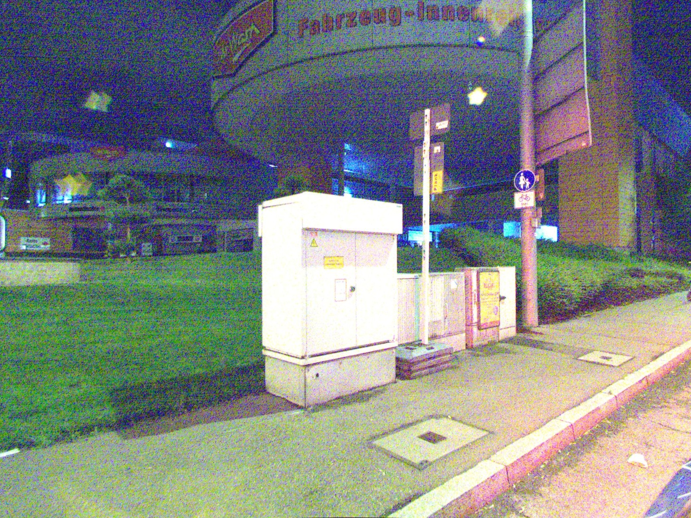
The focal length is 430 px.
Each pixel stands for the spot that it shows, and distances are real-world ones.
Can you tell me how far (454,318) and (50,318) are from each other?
5.23m

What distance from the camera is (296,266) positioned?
3.97 meters

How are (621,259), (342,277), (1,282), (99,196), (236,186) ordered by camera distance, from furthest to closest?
(236,186), (621,259), (99,196), (1,282), (342,277)

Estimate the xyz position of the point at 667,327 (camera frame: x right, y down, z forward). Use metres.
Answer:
(6.16, 1.26, 8.13)

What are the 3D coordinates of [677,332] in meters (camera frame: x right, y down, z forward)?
(5.94, 1.27, 7.60)

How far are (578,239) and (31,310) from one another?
87.3 feet

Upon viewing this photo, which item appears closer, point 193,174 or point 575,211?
point 575,211

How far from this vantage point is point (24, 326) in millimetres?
4990

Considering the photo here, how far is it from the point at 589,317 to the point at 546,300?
1.36m

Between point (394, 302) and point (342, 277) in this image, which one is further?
point (394, 302)

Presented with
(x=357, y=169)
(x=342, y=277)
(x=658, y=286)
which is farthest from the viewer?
(x=357, y=169)

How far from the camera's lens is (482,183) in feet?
186

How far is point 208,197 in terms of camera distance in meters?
61.2

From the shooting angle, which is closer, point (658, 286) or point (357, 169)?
point (658, 286)

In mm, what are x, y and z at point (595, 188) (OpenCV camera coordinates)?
(14455, -3912, 24486)

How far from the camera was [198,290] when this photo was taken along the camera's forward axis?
788 centimetres

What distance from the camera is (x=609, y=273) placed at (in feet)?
43.0

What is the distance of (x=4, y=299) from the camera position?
5.59 m

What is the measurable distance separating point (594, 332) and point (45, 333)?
8399mm

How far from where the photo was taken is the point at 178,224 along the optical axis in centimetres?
6640

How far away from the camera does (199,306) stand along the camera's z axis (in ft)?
22.5

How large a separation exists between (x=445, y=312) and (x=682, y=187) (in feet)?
104

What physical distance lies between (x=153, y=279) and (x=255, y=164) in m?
47.5
